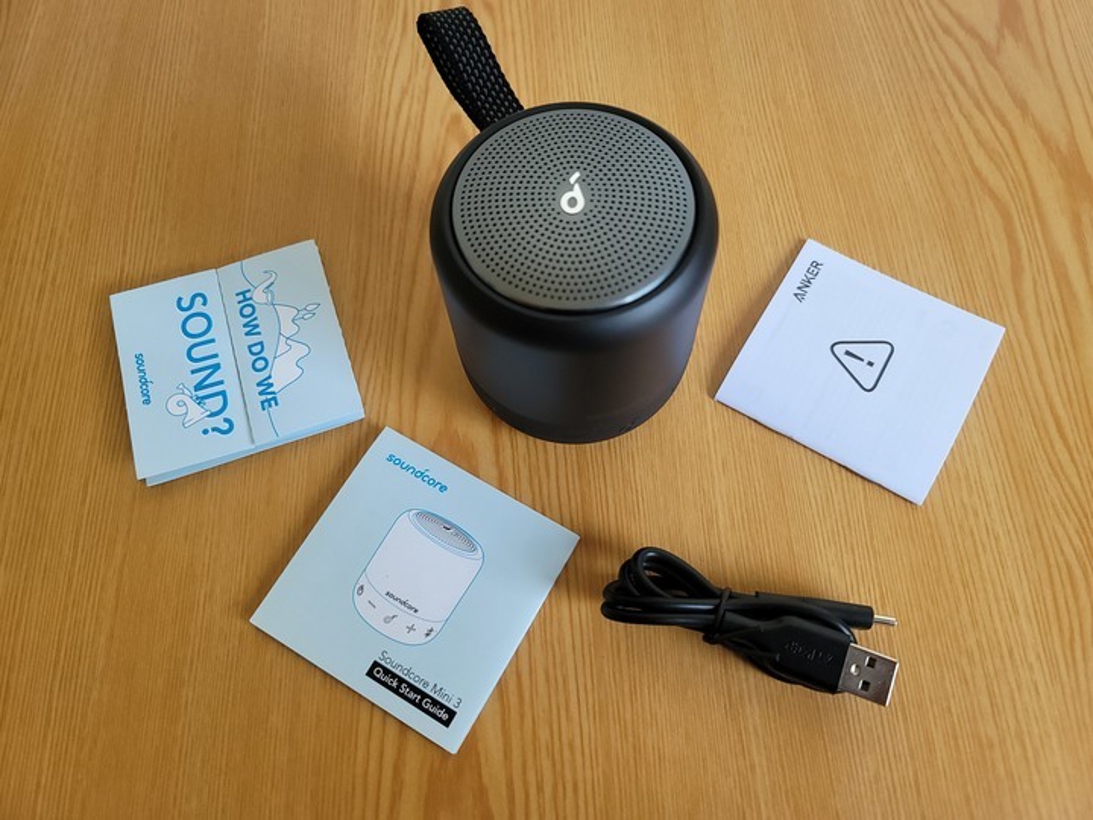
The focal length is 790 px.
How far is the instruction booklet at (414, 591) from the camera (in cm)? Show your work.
Edges: (486, 482), (351, 689)
True size ≈ 7.6 cm
Size in the image = √((486 - 351)² + (689 - 482)²) = 247 px
Distance from the camera = focal length · true size / size in the image = 790 · 7.6 / 247 = 24.3 cm
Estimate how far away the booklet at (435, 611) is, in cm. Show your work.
Edges: (474, 475), (348, 688)
True size ≈ 7.6 cm
Size in the image = √((474 - 348)² + (688 - 475)²) = 247 px
Distance from the camera = focal length · true size / size in the image = 790 · 7.6 / 247 = 24.3 cm
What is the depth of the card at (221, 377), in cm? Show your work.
Edges: (123, 393), (342, 331)
True size ≈ 7.8 cm
Size in the image = √((342 - 123)² + (393 - 331)²) = 228 px
Distance from the camera = focal length · true size / size in the image = 790 · 7.8 / 228 = 27.0 cm
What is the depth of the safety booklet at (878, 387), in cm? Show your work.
Edges: (761, 314), (965, 420)
True size ≈ 7.7 cm
Size in the image = √((965 - 761)² + (420 - 314)²) = 230 px
Distance from the camera = focal length · true size / size in the image = 790 · 7.7 / 230 = 26.4 cm
